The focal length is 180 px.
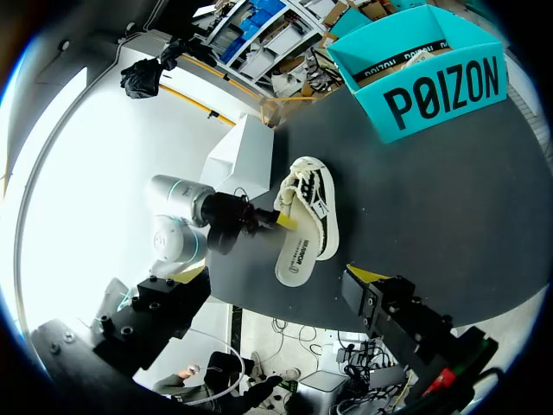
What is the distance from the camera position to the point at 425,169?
0.250 meters

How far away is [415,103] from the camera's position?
214 mm

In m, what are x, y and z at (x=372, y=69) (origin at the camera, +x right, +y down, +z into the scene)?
(0.284, -0.406, 0.372)

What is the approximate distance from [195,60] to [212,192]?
1955 millimetres

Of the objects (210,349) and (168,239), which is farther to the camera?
(210,349)

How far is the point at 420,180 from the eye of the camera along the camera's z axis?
255mm

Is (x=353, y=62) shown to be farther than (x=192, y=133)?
No

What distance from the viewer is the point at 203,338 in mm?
1319

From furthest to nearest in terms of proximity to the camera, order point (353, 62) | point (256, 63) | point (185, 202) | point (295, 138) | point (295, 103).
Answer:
point (295, 103) → point (256, 63) → point (295, 138) → point (353, 62) → point (185, 202)

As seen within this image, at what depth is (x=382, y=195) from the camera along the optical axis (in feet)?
1.019

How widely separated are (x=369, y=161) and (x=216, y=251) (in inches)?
14.37

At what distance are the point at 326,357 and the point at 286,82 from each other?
9.542 feet

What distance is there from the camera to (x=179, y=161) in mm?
1607

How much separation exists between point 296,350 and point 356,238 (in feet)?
4.146

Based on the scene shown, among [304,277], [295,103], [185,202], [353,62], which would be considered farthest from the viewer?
[295,103]

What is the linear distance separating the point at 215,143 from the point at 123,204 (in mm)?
1215

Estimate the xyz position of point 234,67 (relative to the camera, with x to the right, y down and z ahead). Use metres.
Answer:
(-0.602, -1.939, 1.969)

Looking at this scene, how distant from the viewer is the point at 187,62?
4.831ft

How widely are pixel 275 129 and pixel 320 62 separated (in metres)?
1.189

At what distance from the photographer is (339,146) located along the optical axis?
43.2 centimetres

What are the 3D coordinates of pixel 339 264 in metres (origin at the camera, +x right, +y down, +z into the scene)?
(0.123, 0.118, 0.335)

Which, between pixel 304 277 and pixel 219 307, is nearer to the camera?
pixel 304 277

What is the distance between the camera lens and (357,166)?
0.375 meters
